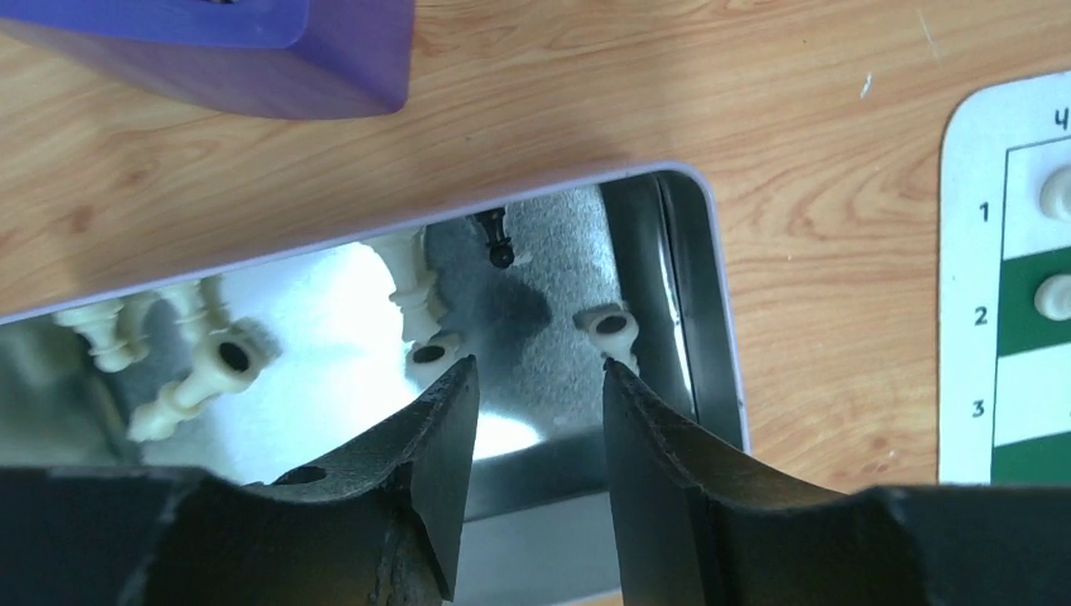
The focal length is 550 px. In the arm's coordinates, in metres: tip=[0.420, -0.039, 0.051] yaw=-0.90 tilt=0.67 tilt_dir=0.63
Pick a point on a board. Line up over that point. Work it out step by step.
Board: at (1005, 243)
Where the gripper would land: (537, 336)
Error right in the picture ≈ 0.161 m
Error up in the picture ≈ 0.033 m
Picture right, in the arm's axes = (cos(yaw), sin(yaw)) = (cos(-0.90), sin(-0.90)) = (0.622, -0.783)
Picture up, in the arm's axes = (-sin(yaw), cos(yaw)) = (0.783, 0.622)
Move = error right × picture right + error up × picture up = 0.161 × (0.622, -0.783) + 0.033 × (0.783, 0.622) = (0.126, -0.106) m
Target = tip + move = (0.420, -0.039) + (0.126, -0.106) = (0.546, -0.145) m
Length of the move = √(0.126² + (-0.106)²) = 0.165 m
Lined up before the move (within 0.02 m)? 0.165 ≥ 0.02, so no
